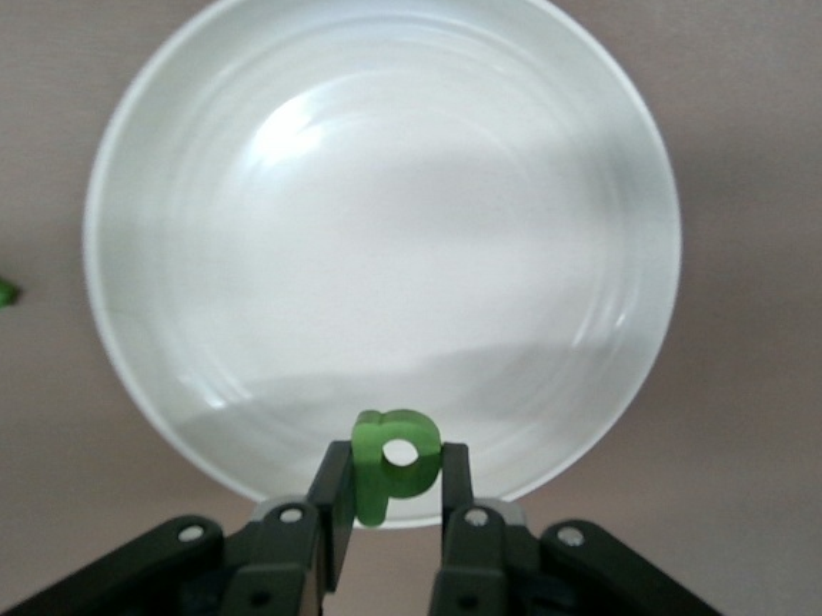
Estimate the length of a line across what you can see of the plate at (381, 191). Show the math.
True size ≈ 19.4 cm
Opposite edges: (84, 228), (678, 225)
Apparent size = √((678 - 84)² + (228 - 225)²) = 594 px
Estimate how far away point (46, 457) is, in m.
0.22
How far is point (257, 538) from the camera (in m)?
0.11
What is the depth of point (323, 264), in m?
0.21
